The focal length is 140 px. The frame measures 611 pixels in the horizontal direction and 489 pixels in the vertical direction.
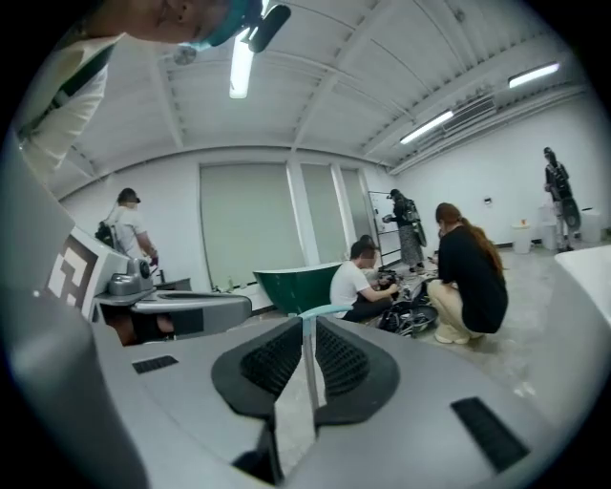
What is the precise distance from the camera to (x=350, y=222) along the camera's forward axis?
305.0cm

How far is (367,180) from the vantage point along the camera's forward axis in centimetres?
338.7

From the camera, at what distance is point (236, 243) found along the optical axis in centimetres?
220.7

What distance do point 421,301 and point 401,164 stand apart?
384.5cm

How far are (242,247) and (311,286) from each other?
4.351 feet

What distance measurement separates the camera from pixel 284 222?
101.64 inches

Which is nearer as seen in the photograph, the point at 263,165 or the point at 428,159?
the point at 263,165

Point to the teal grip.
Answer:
(325, 308)

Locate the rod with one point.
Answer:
(309, 350)

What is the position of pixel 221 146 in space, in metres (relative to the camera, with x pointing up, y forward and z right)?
(1.682, 1.891, -1.465)

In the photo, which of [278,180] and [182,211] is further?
[278,180]

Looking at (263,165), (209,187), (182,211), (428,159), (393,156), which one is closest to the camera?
(182,211)

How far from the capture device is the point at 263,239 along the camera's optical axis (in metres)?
2.405

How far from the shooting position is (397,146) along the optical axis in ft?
9.748

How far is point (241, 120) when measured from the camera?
1.732m

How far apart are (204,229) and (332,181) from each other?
2742mm

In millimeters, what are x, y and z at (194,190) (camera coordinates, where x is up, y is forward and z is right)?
(910, 1847, -1843)

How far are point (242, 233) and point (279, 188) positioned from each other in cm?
108.8

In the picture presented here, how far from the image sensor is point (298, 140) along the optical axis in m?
2.302
